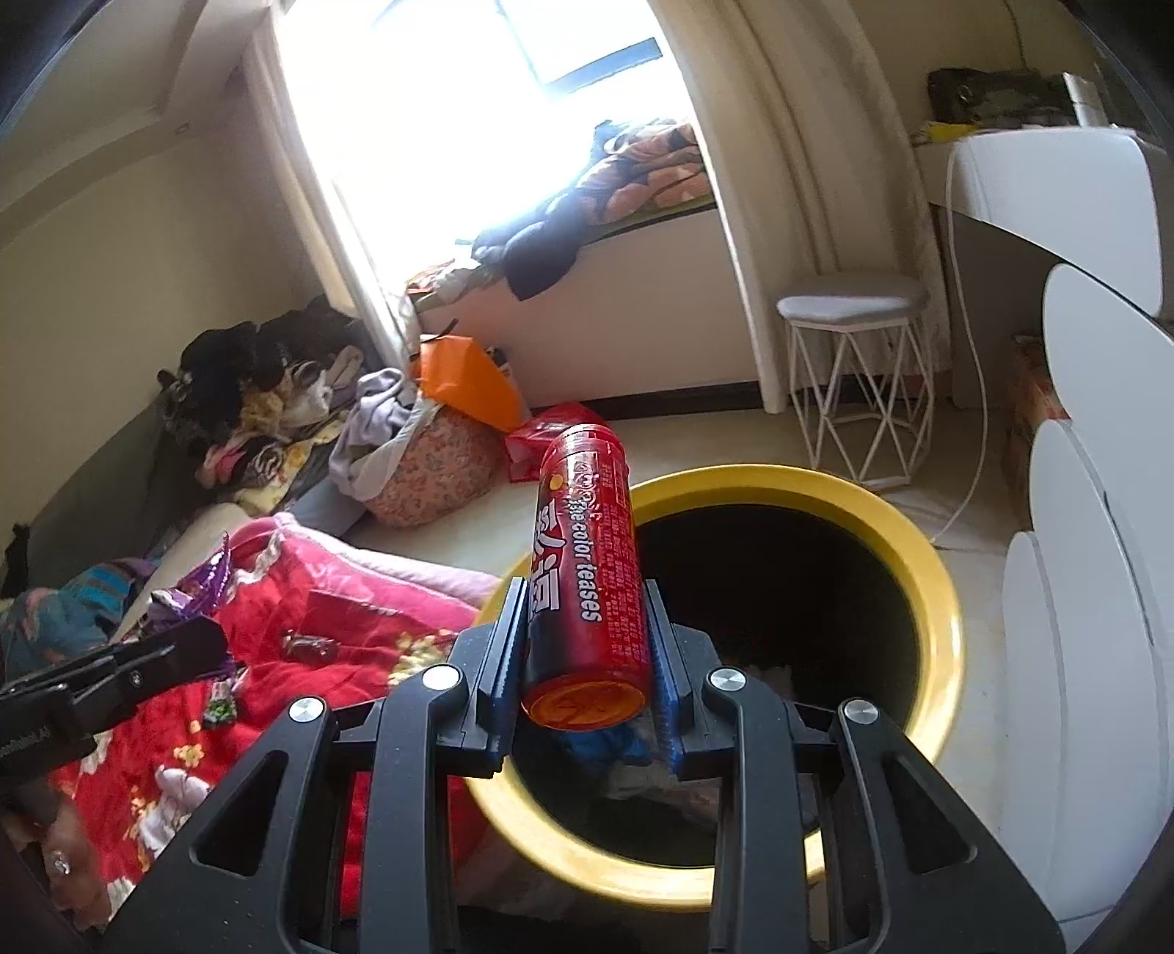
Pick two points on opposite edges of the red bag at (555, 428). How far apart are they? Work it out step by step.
Actual size ≈ 34.5 cm
Edge pixels: (508, 468), (583, 406)
Size in pixels = √((583 - 508)² + (468 - 406)²) = 97 px
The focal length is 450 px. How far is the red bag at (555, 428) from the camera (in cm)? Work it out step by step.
Distance from the camera = focal length · actual size / size in pixels = 450 · 34.5 / 97 = 160.1 cm
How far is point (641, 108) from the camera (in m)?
1.035
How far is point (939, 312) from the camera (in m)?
0.814
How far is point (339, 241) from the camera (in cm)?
145.8
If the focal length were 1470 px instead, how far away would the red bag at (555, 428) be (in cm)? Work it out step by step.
Distance from the camera = focal length · actual size / size in pixels = 1470 · 34.5 / 97 = 522.8 cm
